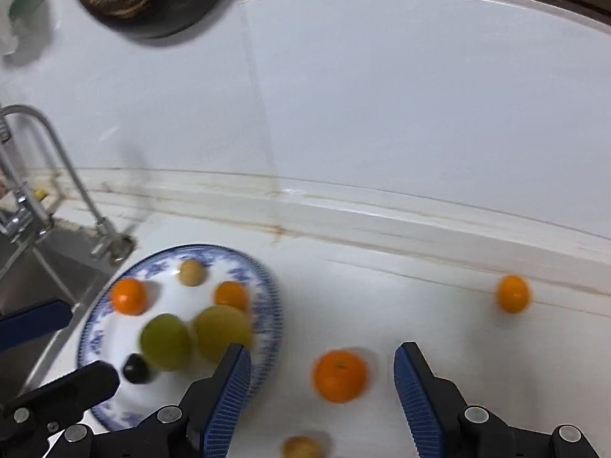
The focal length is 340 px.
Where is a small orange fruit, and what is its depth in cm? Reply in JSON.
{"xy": [339, 375], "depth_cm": 22.6}
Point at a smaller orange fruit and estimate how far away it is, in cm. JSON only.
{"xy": [127, 293], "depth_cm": 29.4}
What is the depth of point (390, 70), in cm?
22.1
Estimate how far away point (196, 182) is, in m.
0.384
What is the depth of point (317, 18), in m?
0.205
